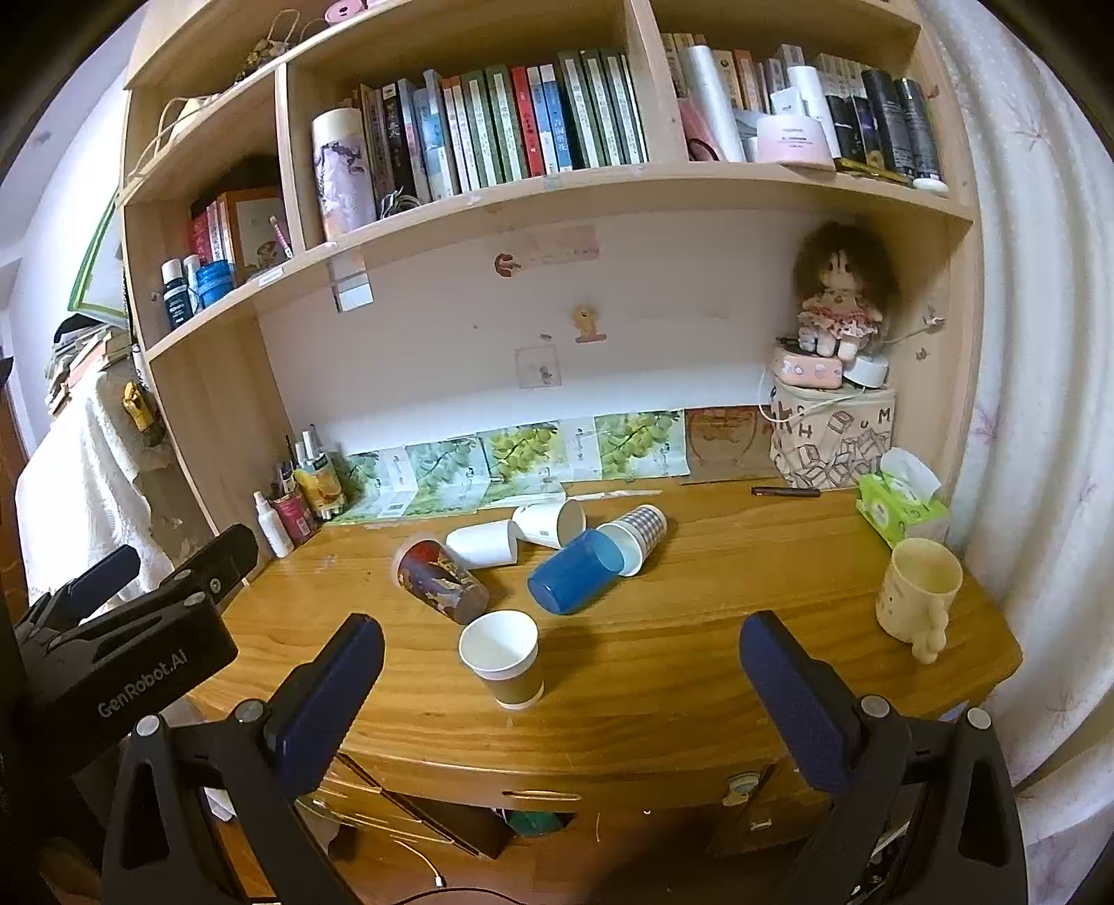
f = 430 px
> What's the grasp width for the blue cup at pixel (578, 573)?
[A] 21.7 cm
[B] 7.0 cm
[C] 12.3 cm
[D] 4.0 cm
[B]
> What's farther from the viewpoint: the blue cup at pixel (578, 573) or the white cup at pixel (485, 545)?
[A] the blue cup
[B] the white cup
[B]
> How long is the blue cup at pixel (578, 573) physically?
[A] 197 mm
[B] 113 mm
[B]
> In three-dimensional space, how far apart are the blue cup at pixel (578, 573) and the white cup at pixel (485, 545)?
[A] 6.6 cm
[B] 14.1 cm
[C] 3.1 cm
[B]
